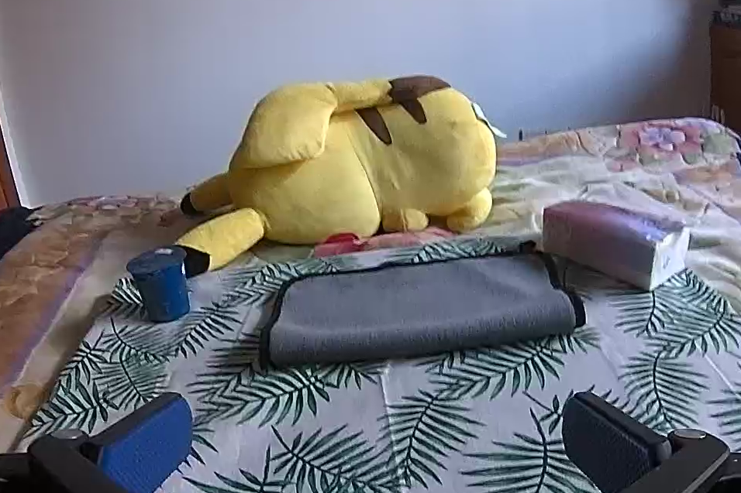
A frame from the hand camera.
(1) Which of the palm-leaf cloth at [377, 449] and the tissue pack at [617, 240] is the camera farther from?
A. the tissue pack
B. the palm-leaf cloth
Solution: A
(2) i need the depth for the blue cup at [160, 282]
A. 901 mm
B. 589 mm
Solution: B
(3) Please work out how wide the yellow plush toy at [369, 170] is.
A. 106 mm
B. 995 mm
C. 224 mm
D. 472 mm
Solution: C
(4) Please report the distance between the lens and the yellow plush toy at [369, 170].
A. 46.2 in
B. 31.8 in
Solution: B
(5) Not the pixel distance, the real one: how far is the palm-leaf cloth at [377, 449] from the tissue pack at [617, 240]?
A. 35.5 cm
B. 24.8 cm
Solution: A
